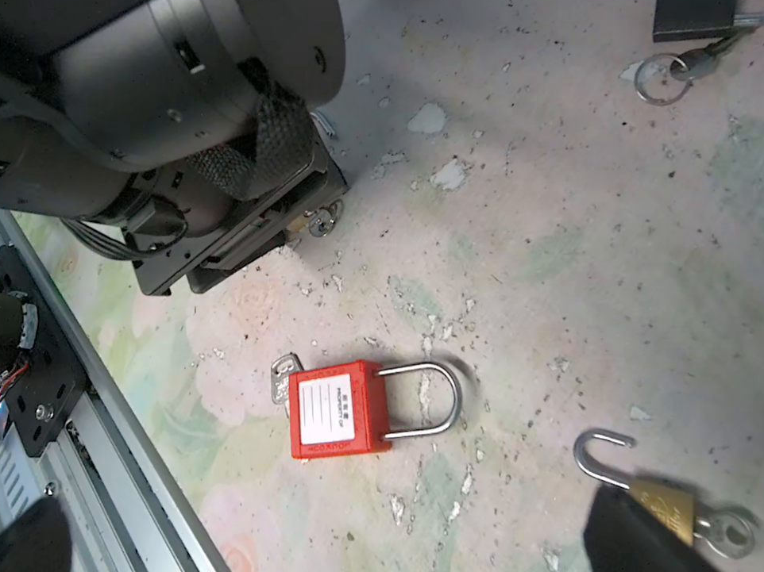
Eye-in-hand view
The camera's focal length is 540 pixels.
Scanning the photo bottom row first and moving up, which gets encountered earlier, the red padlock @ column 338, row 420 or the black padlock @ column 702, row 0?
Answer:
The red padlock.
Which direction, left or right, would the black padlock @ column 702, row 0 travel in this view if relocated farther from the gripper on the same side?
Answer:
Right.
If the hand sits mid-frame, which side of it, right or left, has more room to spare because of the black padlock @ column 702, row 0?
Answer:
Left.
